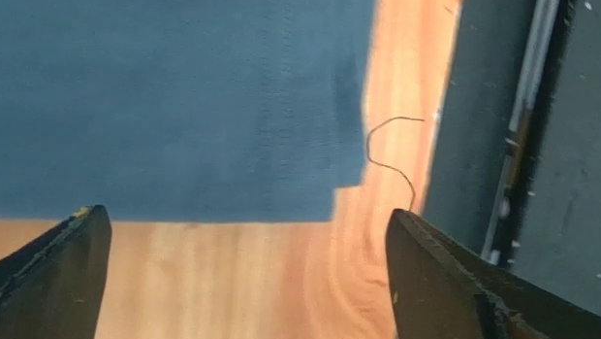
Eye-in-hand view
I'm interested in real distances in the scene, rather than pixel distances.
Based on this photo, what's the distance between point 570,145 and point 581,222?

3cm

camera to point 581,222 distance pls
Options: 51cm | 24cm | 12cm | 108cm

24cm

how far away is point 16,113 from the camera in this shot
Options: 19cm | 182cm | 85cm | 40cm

19cm

